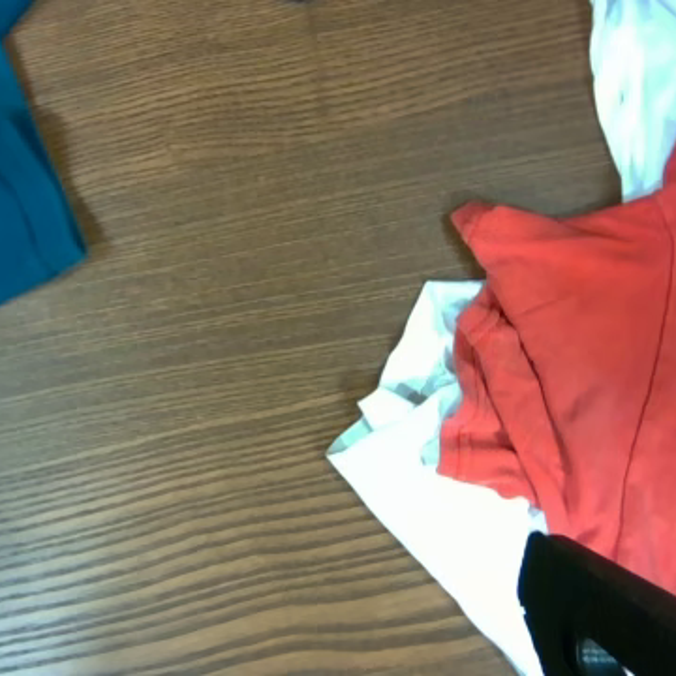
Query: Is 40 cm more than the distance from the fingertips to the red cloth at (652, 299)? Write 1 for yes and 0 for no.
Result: 1
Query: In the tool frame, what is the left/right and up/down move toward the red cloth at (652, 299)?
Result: right: 18.1 cm and down: 2.8 cm
